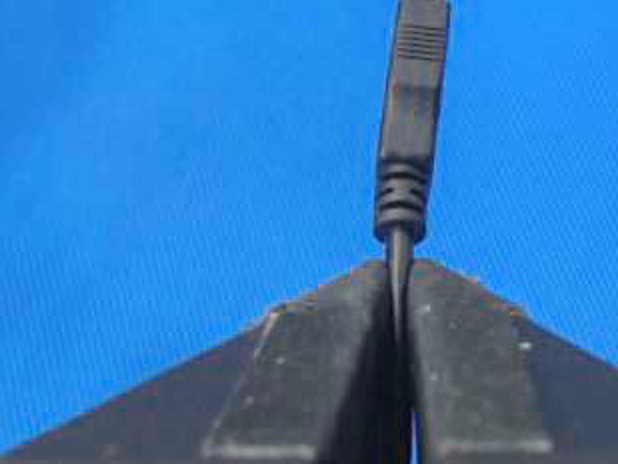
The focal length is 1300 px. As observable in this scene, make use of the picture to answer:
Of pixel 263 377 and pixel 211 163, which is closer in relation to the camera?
pixel 263 377

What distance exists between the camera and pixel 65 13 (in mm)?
282

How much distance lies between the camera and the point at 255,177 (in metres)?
0.262

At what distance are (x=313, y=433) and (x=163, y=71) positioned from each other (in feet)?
0.649

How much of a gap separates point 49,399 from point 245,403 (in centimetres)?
15.4

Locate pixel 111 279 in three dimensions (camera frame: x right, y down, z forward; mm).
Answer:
(-38, 9, 252)

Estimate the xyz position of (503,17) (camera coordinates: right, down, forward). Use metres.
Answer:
(0.042, -0.047, 0.280)

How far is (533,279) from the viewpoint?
25.0 cm

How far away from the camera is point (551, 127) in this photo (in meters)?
0.267

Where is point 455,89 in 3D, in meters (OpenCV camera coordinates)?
(0.031, -0.030, 0.272)

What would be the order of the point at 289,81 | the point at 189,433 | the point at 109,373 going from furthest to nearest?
1. the point at 289,81
2. the point at 109,373
3. the point at 189,433

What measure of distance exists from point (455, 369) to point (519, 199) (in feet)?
0.533

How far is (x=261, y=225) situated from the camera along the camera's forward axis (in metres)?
0.257

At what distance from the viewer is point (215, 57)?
0.276 m

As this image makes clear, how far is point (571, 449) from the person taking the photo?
0.260 feet

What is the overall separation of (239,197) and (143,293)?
0.090 feet

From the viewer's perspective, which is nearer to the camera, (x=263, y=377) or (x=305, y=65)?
(x=263, y=377)

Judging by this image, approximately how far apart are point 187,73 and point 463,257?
0.071 metres

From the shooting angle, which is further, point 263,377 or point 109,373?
point 109,373

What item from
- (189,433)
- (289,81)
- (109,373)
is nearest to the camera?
(189,433)

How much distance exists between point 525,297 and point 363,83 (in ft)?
0.192

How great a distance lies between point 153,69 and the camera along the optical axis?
275 mm

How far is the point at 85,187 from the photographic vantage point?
0.858 ft
